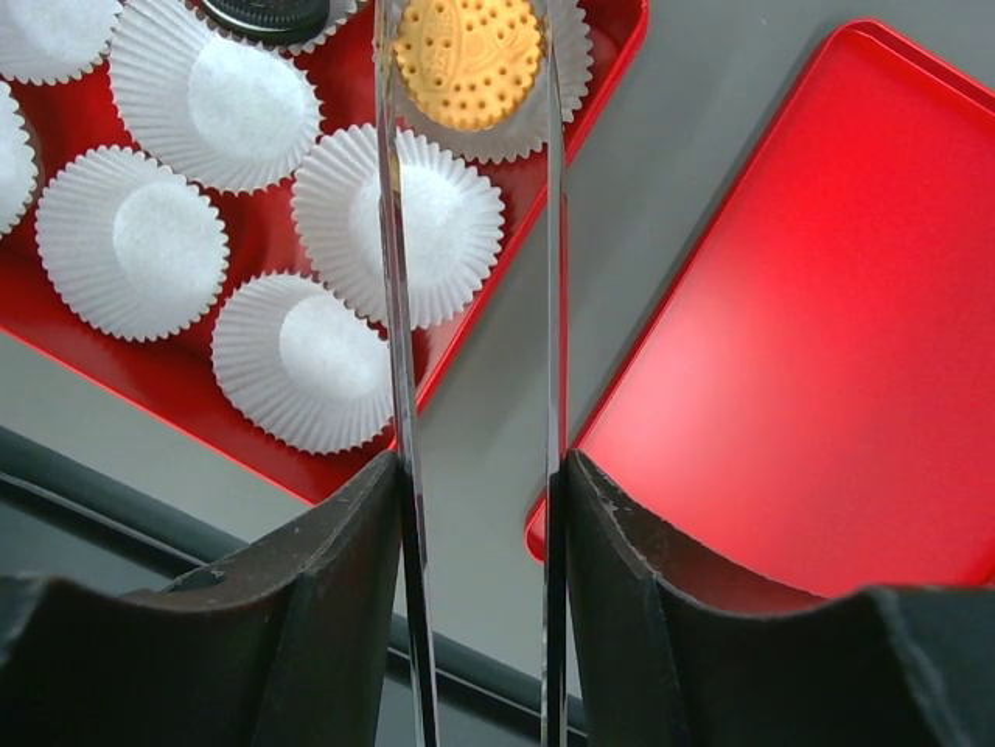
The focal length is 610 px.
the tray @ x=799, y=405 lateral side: right
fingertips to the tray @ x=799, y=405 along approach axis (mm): 77
